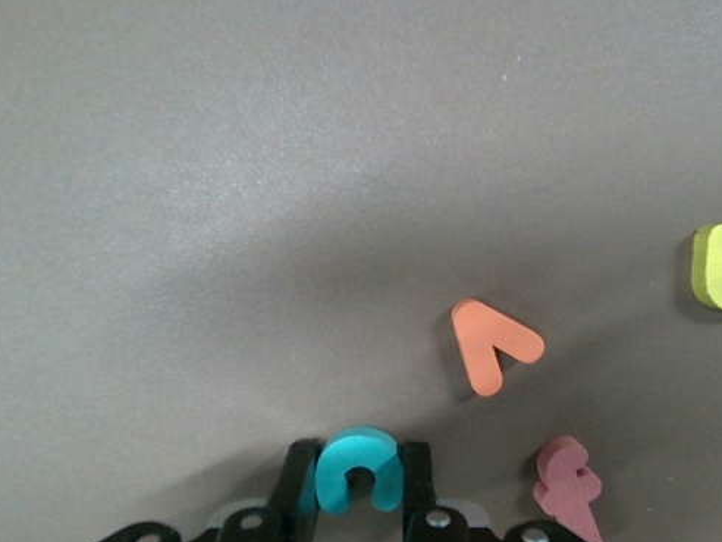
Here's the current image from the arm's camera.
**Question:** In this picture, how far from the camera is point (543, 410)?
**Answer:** 0.158 meters

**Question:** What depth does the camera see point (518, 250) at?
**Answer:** 0.155 meters

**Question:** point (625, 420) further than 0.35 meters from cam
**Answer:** no

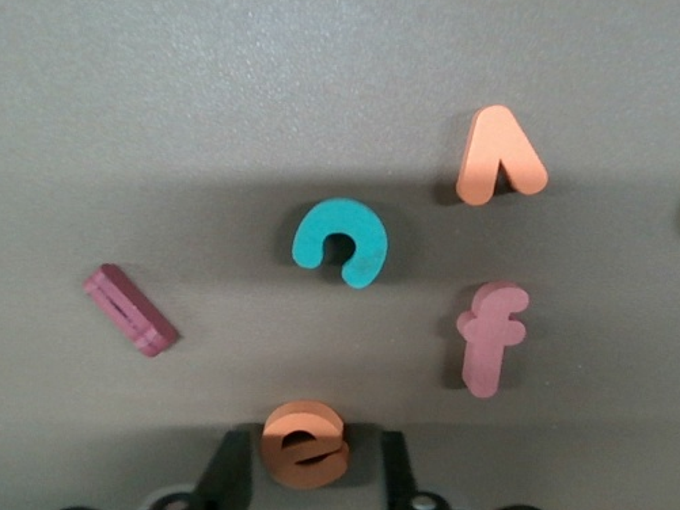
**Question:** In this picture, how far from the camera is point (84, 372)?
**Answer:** 0.155 meters

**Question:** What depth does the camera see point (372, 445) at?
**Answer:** 0.160 meters

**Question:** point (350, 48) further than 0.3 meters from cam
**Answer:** no

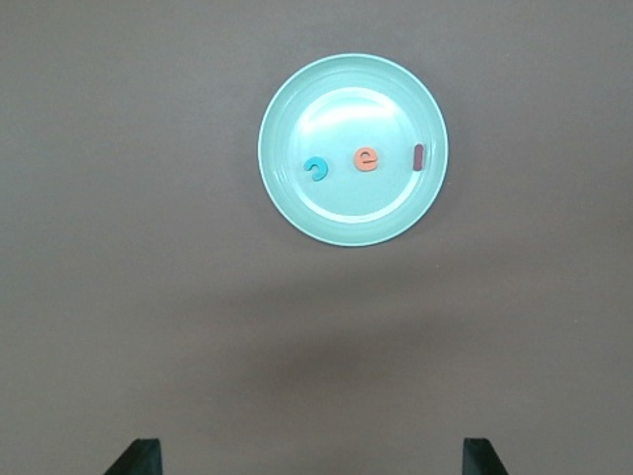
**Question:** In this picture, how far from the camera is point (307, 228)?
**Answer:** 0.550 meters

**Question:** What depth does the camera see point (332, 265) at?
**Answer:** 0.575 meters

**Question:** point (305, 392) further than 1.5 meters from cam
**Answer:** no

